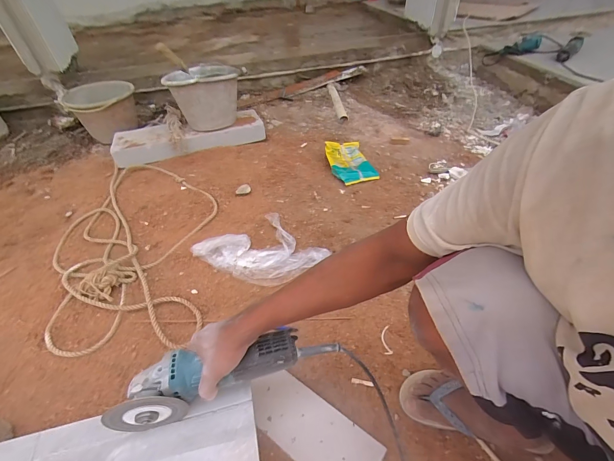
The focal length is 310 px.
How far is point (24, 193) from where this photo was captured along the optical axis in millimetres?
1173

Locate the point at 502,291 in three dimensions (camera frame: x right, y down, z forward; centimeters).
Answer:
(16.1, 5.0, 25.1)

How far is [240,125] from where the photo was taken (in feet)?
4.271

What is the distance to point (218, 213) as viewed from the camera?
1.017m

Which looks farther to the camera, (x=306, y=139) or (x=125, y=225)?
(x=306, y=139)

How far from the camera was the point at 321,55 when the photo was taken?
1.828 m

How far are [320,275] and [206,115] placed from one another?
106.0 centimetres

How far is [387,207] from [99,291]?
2.831ft

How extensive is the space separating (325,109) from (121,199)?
3.456 ft

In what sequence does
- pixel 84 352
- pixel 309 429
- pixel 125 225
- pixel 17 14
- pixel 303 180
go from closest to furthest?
pixel 309 429 < pixel 84 352 < pixel 125 225 < pixel 303 180 < pixel 17 14

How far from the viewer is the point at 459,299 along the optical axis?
263 millimetres

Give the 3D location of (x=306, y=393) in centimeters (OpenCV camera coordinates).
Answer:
(-0.1, 31.0, 58.2)

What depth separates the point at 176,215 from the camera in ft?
3.296

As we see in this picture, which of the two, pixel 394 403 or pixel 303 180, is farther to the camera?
pixel 303 180

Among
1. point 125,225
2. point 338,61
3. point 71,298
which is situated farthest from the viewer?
point 338,61

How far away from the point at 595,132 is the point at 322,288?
1.015 ft

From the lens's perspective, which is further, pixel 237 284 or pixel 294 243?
pixel 294 243

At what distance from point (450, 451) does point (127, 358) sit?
652mm

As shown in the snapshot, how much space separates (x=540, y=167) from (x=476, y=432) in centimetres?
51.7

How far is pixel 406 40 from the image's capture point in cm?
191.6

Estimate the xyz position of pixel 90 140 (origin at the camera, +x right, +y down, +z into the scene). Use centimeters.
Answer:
(-99.9, -41.5, 140.7)

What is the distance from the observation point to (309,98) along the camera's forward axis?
1702 millimetres

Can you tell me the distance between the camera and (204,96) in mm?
1167
